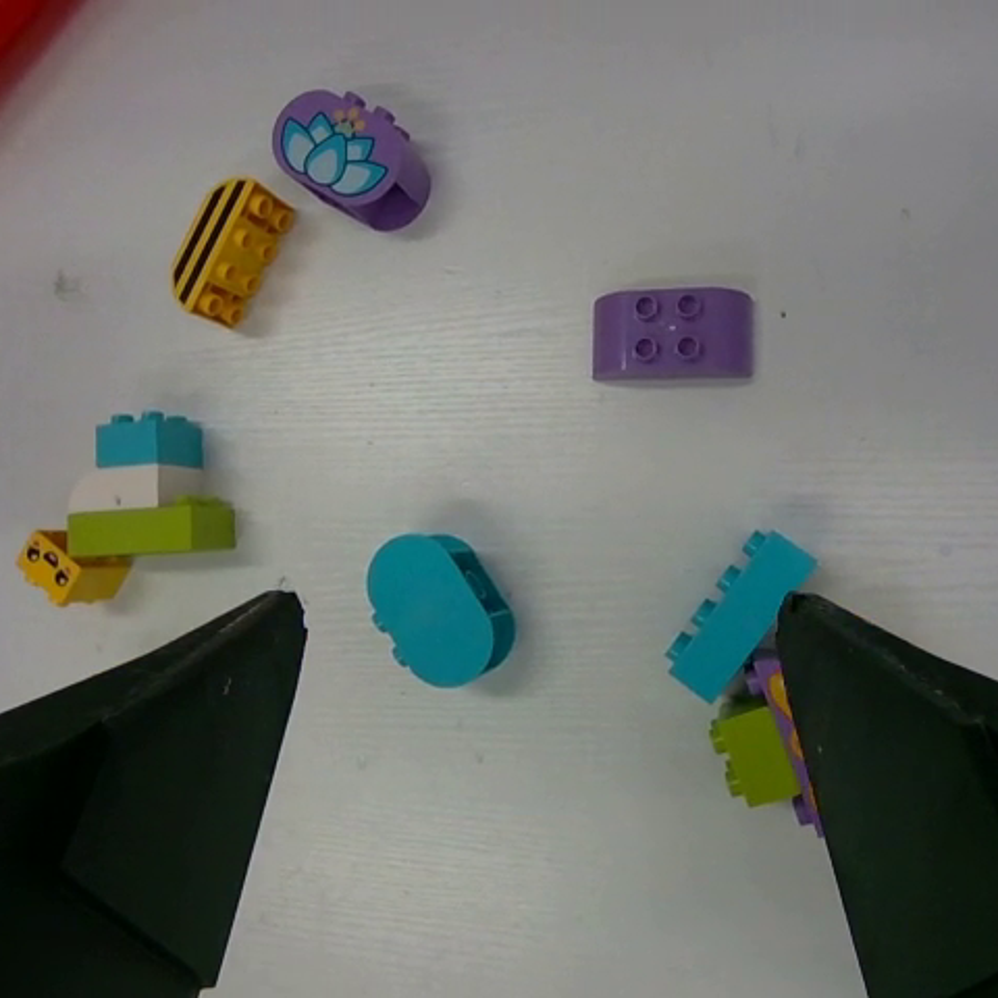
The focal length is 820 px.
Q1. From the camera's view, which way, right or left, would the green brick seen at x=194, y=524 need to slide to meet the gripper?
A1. Right.

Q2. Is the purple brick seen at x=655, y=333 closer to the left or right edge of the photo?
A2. Right.

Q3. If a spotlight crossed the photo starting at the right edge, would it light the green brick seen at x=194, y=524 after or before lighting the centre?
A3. After.

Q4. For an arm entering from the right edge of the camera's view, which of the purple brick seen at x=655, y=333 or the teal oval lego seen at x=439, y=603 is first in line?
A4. The purple brick.

